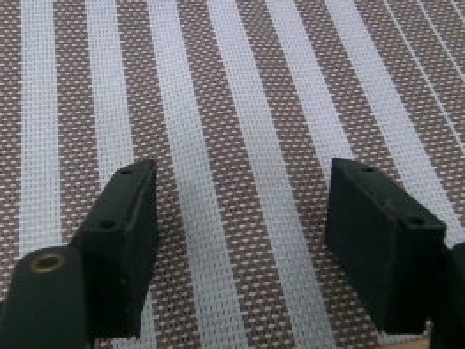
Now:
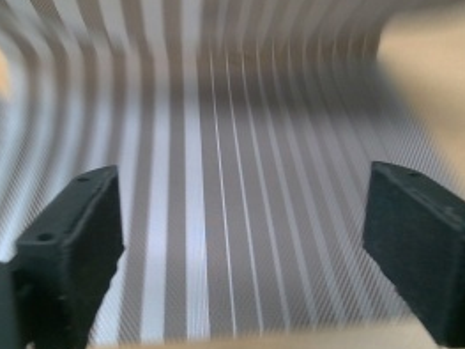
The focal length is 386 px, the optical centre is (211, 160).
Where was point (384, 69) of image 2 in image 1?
out of view
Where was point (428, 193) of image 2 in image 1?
on the gripper
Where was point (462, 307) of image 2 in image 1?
on the gripper
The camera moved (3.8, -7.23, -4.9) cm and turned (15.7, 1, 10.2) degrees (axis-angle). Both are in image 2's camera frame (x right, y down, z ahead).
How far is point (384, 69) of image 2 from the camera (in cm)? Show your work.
Same point in image 1: out of view, so can't triangulate
Estimated depth ≈ 29.9 cm
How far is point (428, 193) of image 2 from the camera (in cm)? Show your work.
Same point in image 1: it moves with the camera, so can't triangulate
Estimated depth ≈ 7.7 cm
